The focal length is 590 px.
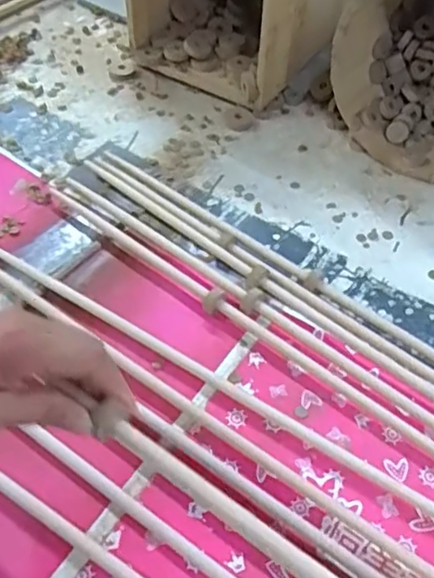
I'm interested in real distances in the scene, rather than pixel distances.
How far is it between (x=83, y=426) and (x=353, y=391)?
0.803ft

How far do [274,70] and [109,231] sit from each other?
0.288 meters

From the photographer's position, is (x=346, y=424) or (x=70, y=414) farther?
(x=346, y=424)

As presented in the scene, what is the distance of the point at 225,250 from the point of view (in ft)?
1.870

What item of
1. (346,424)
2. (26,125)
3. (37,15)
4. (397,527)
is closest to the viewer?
(397,527)

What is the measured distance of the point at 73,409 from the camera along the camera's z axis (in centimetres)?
34.7

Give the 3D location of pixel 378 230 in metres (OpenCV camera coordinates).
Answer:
(0.171, -0.062, 0.615)

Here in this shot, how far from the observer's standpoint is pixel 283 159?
2.245 ft

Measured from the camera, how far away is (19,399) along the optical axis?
0.335m

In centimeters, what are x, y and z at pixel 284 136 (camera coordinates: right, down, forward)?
(8.2, -18.5, 70.7)

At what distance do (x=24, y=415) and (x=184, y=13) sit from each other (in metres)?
0.633

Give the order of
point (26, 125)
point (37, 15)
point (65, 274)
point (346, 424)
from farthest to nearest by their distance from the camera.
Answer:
point (37, 15), point (26, 125), point (65, 274), point (346, 424)

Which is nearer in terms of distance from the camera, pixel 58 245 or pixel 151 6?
pixel 58 245

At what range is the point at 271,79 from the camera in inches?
27.71

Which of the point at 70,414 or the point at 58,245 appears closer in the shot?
the point at 70,414

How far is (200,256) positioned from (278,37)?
284 millimetres

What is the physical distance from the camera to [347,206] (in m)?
0.634

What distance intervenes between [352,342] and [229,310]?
114mm

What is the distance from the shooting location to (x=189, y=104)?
73.9 centimetres

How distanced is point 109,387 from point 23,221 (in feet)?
1.040

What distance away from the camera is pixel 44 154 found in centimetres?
67.7

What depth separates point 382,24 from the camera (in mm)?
678

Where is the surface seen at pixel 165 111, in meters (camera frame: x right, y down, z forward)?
(-0.064, -0.222, 0.734)
